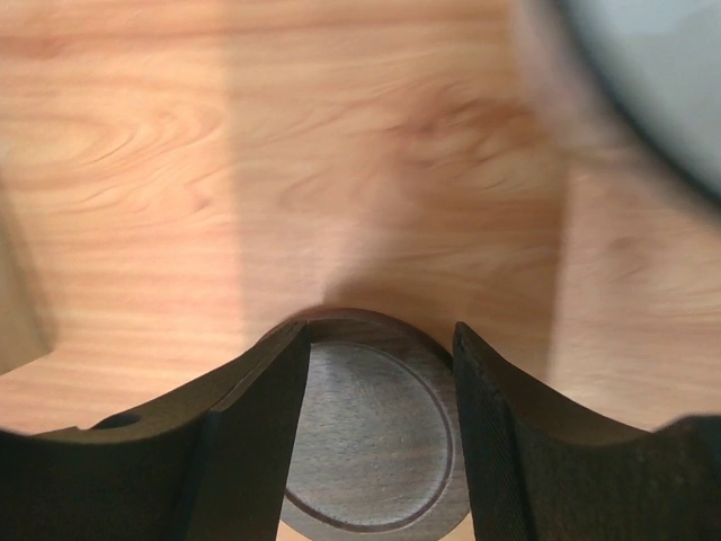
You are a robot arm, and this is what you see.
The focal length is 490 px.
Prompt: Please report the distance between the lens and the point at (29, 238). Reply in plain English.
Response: The point at (29, 238) sits about 188 mm away.

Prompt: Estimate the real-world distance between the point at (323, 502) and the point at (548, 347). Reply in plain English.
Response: It's about 89 mm.

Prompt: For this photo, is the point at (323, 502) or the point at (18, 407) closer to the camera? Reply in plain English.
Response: I'd say the point at (323, 502).

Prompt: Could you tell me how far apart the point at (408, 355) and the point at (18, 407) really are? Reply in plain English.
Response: roughly 172 mm

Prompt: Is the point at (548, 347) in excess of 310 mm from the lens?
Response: no

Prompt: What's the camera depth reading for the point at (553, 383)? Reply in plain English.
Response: Approximately 145 mm.

